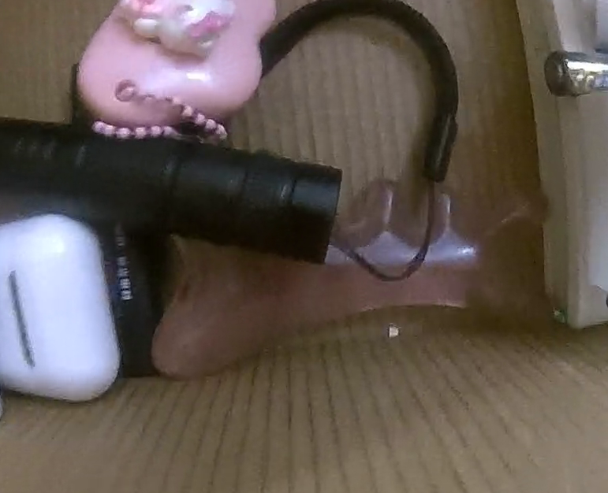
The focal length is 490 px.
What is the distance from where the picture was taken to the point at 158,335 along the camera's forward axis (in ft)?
0.365

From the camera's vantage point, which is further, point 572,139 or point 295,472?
point 572,139

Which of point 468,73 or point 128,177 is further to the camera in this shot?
point 468,73

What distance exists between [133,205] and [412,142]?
0.067m

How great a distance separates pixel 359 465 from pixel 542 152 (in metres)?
0.090

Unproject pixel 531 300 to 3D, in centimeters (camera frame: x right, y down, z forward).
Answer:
(5.9, 1.4, 11.6)

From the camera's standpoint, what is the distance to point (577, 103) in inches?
3.56

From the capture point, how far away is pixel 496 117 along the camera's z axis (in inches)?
4.53

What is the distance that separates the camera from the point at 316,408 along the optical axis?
3.61 inches

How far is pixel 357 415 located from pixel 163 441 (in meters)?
0.037

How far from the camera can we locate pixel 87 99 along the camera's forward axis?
0.291 feet

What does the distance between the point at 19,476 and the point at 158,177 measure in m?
0.064

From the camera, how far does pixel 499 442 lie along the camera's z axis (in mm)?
71

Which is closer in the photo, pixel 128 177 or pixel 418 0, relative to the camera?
pixel 128 177

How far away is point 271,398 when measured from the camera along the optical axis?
0.321ft

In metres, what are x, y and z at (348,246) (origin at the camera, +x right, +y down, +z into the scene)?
(0.010, 0.000, 0.112)

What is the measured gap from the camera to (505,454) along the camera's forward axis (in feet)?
0.221

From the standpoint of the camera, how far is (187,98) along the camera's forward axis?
9.2 centimetres

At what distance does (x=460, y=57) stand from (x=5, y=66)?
12.4 centimetres

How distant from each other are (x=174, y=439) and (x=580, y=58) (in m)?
0.116

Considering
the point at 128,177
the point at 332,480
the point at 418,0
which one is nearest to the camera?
the point at 332,480

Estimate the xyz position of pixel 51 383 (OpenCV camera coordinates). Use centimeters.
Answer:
(-5.6, 3.0, 9.4)

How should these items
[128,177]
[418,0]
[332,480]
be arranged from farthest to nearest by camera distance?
[418,0] > [128,177] > [332,480]
